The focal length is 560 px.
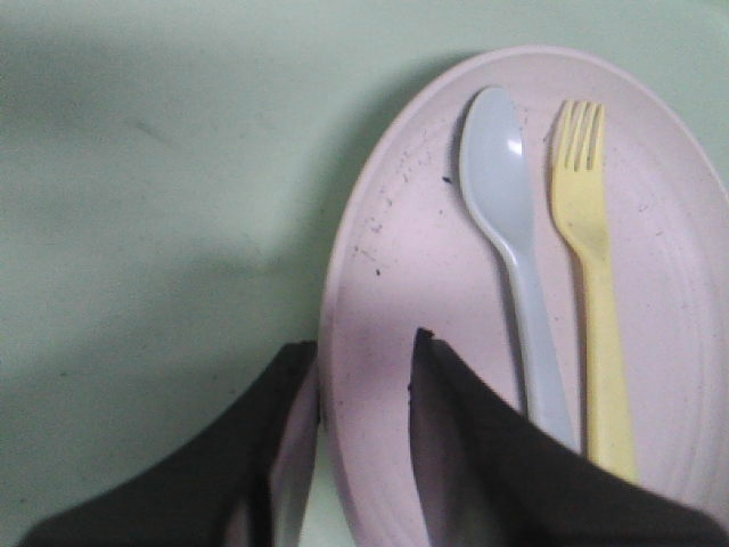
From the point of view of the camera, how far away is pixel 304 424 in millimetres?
105

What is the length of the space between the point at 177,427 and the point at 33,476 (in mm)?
31

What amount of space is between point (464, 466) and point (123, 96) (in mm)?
121

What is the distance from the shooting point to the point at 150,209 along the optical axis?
14.3 centimetres

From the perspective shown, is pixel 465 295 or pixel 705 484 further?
pixel 705 484

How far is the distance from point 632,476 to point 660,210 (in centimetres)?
10.6

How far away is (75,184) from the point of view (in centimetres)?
13.6

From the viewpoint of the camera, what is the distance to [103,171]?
13.9 centimetres

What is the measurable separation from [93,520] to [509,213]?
15.9 centimetres

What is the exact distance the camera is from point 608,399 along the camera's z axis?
0.204m

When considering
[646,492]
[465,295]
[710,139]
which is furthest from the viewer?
[710,139]

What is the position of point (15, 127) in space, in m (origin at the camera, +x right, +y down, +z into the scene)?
(-0.082, -0.028, 0.131)

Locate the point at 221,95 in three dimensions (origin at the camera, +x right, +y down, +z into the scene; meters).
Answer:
(-0.040, -0.043, 0.156)

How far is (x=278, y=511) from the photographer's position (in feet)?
0.267

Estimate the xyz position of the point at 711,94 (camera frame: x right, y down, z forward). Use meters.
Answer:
(0.180, -0.080, 0.294)

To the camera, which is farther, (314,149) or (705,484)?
(705,484)

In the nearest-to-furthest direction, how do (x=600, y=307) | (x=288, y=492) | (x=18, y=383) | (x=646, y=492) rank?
1. (x=646, y=492)
2. (x=288, y=492)
3. (x=18, y=383)
4. (x=600, y=307)

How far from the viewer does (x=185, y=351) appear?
14.3 cm

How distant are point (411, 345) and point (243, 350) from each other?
2.07 inches

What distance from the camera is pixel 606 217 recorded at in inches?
8.63

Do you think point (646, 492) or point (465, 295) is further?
point (465, 295)

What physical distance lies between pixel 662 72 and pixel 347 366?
0.223m

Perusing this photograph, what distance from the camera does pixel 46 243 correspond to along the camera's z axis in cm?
13.1
